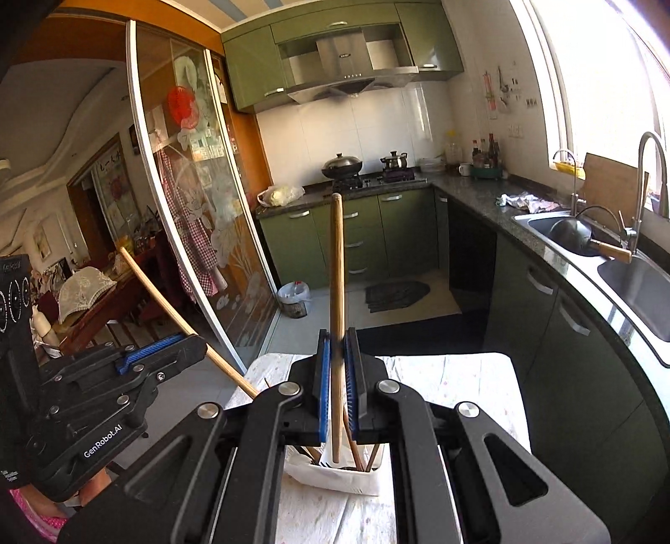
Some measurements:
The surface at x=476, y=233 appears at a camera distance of 1.055 meters.
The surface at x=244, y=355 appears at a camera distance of 1.397 meters.
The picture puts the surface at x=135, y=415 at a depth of 0.078 meters.
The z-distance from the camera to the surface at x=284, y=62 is 1.454 meters.
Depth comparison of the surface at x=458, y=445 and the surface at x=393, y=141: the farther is the surface at x=393, y=141.
